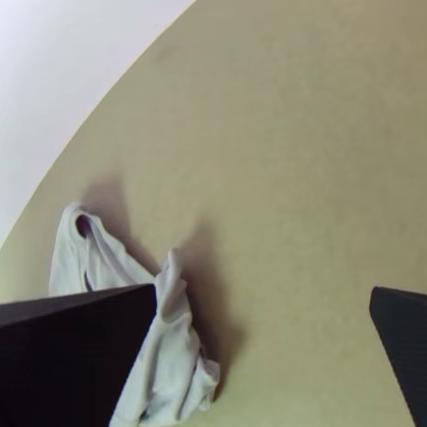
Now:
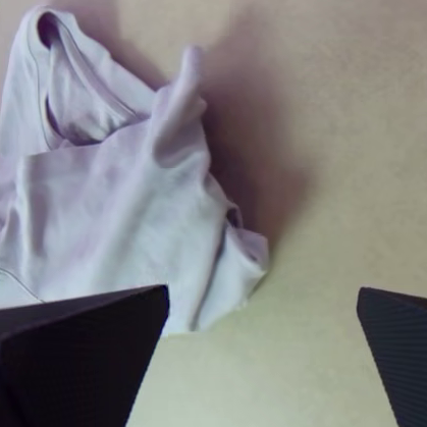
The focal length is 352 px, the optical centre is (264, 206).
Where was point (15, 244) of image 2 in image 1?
hidden
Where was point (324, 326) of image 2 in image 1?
[261, 421]
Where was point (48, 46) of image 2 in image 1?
[84, 237]
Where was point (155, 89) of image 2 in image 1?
[154, 274]
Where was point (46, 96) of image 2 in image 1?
[84, 271]
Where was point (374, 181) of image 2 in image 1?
[278, 329]
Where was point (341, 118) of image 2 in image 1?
[256, 292]
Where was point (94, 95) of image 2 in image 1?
[116, 275]
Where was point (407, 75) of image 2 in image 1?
[291, 261]
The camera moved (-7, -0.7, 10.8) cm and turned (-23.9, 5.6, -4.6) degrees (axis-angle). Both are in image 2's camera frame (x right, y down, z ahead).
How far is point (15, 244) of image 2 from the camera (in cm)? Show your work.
Same point in image 1: hidden, so can't triangulate
Depth ≈ 20.5 cm
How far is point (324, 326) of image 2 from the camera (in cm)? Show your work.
Same point in image 1: (261, 421)
Lens distortion: too large to triangulate
Depth ≈ 17.7 cm
